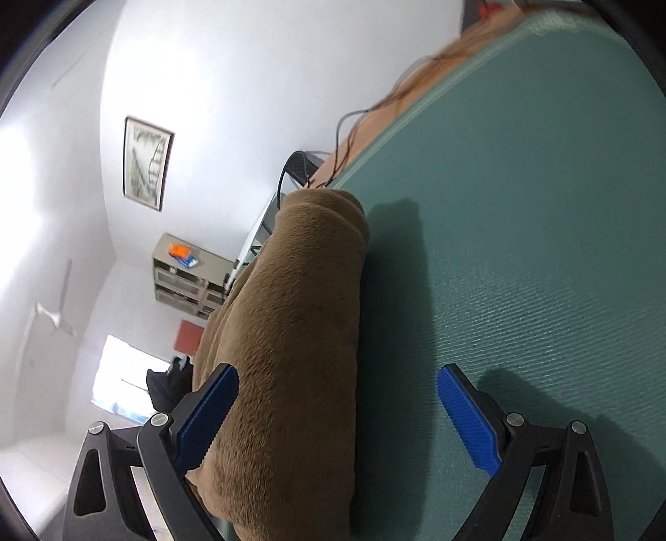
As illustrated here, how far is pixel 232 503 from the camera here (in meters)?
0.09

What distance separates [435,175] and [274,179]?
2104mm

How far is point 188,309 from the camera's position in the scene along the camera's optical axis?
3680 millimetres

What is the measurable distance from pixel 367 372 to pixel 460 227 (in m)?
0.11

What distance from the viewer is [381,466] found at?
0.12 meters

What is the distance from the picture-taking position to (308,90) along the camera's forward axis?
1.25 metres

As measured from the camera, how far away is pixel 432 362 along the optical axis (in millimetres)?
124

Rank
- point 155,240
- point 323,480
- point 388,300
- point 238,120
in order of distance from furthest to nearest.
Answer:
point 155,240 > point 238,120 > point 388,300 > point 323,480

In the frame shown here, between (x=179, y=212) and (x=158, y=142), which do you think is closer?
(x=158, y=142)

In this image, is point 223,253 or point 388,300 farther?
point 223,253

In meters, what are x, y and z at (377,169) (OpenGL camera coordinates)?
(0.049, 0.146, -0.270)

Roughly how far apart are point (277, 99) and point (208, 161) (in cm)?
88.8

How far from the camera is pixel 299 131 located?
61.40 inches

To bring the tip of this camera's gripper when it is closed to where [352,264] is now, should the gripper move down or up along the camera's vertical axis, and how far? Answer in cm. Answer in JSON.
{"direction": "up", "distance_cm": 5.7}

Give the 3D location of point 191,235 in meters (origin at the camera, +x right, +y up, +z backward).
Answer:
(-1.775, 0.731, -2.750)

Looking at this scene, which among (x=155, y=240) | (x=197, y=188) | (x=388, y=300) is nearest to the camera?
(x=388, y=300)

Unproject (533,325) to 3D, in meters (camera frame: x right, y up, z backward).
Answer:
(0.082, -0.013, -0.083)

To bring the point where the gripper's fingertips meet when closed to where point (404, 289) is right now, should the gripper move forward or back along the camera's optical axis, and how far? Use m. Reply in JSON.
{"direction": "forward", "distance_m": 0.035}

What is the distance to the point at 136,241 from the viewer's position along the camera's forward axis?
2.93 meters

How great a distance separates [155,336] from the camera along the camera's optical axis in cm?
334.5

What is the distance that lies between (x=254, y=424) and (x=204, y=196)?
266.0 cm

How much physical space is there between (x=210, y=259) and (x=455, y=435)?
338.4 centimetres

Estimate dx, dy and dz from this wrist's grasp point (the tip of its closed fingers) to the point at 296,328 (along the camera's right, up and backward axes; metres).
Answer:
(-0.022, 0.018, -0.009)

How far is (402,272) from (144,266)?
470.4 centimetres

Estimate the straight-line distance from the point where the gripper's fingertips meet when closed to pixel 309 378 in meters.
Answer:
0.02

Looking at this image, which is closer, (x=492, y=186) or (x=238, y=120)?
(x=492, y=186)

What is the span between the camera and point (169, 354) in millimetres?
3388
